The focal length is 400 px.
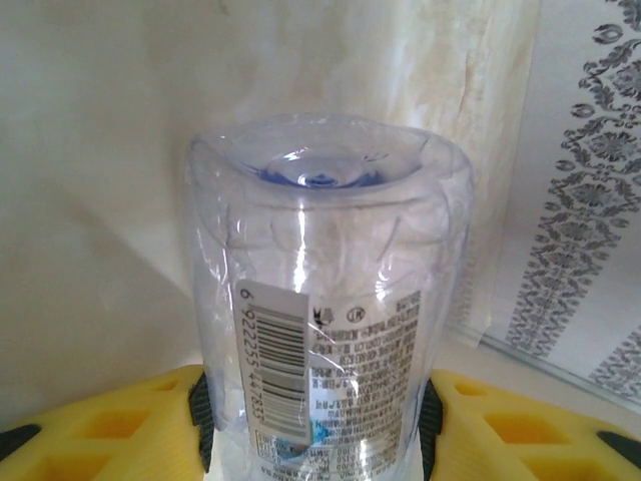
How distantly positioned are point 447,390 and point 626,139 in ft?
1.029

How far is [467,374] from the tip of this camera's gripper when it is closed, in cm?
19.0

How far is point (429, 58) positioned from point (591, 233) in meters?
0.338

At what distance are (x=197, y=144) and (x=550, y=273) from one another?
0.505 m

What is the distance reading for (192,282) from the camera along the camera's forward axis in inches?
3.50

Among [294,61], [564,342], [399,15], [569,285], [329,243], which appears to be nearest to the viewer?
[329,243]

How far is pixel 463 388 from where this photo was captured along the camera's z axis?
8.1 centimetres

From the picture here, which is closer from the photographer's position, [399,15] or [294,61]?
[294,61]

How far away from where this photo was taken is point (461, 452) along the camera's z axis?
6.7cm

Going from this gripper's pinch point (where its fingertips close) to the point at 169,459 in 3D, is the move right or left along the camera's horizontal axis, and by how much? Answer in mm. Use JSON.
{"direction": "left", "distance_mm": 24}

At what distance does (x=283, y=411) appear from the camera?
6.9 cm

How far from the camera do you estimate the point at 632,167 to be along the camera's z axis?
30.6 cm

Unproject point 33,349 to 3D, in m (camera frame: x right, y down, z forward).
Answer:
(-0.048, 0.018, 0.066)

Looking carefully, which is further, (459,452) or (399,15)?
(399,15)

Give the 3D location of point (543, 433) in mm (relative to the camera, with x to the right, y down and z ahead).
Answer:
(40, 33, 68)

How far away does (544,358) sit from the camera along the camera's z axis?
2.215ft

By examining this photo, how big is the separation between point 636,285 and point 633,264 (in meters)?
0.039

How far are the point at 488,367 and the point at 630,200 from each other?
20.6cm

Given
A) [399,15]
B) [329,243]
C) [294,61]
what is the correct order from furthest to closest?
[399,15] → [294,61] → [329,243]

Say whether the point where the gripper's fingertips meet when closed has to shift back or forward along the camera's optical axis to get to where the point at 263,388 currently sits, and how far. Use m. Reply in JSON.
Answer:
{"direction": "back", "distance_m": 0.025}

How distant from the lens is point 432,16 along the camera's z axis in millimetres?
138

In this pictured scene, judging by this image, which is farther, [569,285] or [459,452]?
[569,285]

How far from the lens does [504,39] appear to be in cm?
21.3

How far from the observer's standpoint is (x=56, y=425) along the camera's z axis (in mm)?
63

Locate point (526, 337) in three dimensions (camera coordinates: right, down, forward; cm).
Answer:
(35.2, 15.5, 64.8)

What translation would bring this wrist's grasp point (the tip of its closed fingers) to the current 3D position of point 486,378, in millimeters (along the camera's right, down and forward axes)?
(109, 52, 156)

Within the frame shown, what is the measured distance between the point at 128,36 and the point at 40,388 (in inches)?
2.45
